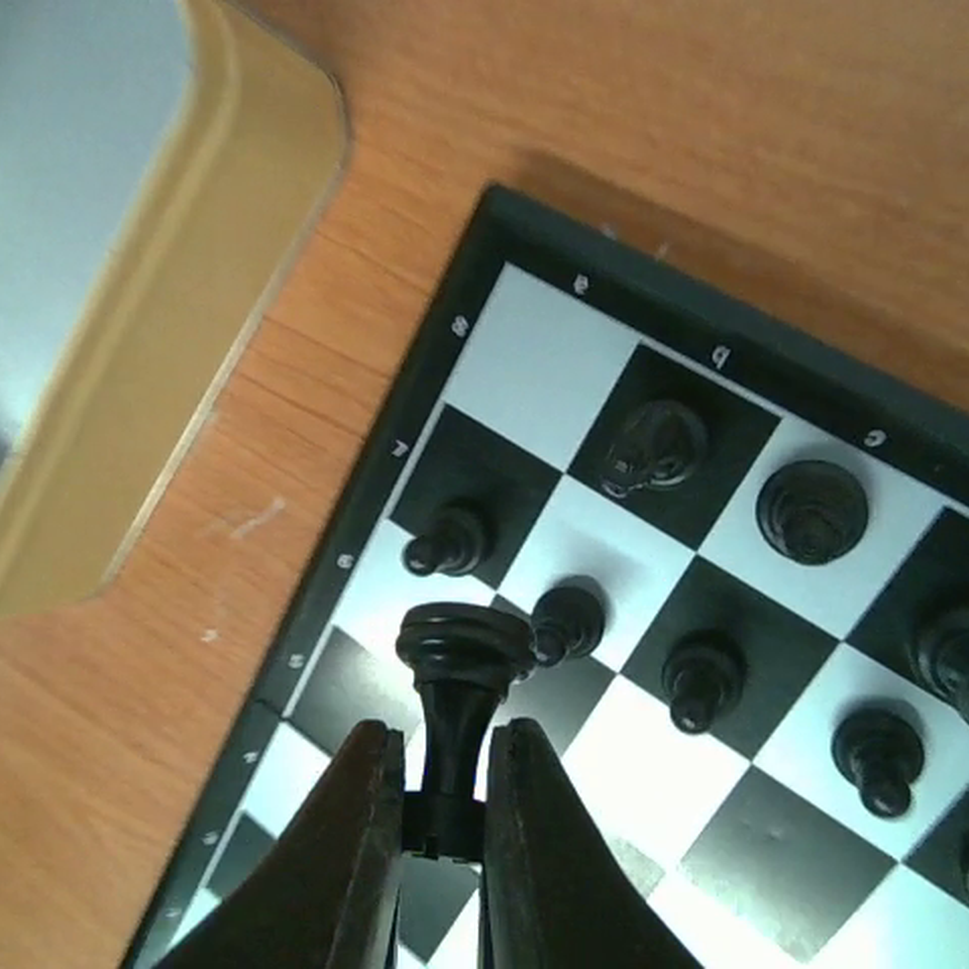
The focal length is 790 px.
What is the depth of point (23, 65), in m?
0.236
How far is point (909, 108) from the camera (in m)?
0.150
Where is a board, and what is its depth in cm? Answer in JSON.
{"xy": [554, 328], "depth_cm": 16.6}
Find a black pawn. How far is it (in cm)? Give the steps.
Position in the image: (877, 747)
Opposite edges: (852, 782), (918, 735)
Size in the image = sqrt((918 - 852)^2 + (782 - 735)^2) = 81 px
Actual size ≈ 1.6 cm
Distance from the camera = focal length * actual size / size in the image = 790 * 1.6 / 81 = 15.6 cm
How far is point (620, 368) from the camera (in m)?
0.162
